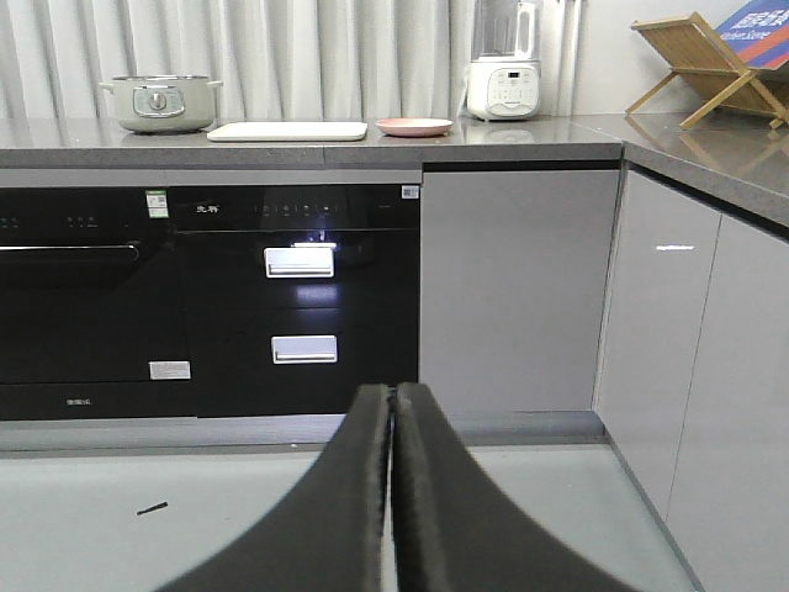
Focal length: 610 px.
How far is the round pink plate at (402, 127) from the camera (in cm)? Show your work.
Physical span ≈ 17.9 cm
Opposite edges: (377, 127), (450, 127)
Apparent span = 450 - 377 = 73 px
Distance from the camera = focal length × physical span / apparent span = 610 × 17.9 / 73 = 149.6 cm
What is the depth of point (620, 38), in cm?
190.7
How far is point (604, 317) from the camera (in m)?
1.545
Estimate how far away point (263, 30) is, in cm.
184.9
